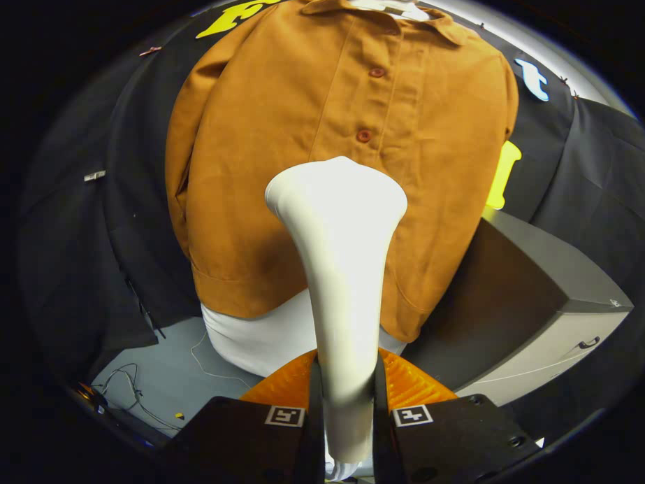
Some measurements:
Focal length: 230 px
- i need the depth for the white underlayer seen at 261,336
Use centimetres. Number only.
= 32.9
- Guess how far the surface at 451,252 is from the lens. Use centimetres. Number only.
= 24.4
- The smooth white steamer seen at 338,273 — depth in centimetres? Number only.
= 10.7
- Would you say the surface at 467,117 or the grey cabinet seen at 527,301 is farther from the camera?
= surface at 467,117
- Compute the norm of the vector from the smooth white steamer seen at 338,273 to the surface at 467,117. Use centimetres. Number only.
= 25.6
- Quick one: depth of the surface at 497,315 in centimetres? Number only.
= 16.4
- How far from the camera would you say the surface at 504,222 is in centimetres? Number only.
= 24.2
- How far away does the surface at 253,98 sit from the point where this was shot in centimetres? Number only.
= 18.9
